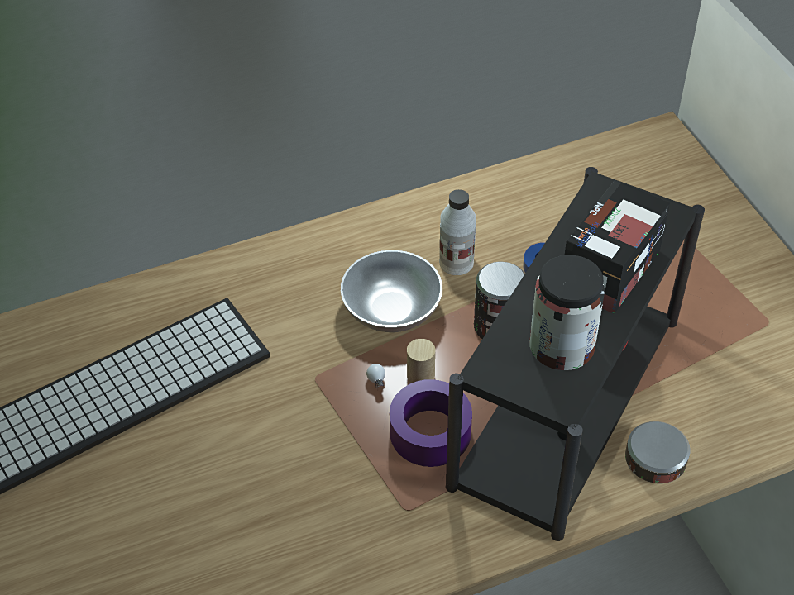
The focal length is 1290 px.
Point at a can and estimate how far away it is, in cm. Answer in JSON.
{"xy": [657, 452], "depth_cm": 175.4}
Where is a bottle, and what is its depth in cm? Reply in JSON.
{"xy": [457, 235], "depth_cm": 194.4}
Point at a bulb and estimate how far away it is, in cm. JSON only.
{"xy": [376, 375], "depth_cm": 185.7}
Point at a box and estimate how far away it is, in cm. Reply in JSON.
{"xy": [620, 238], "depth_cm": 160.0}
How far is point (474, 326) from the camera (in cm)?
193.2
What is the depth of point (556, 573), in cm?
272.8
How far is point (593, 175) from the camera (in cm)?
180.3
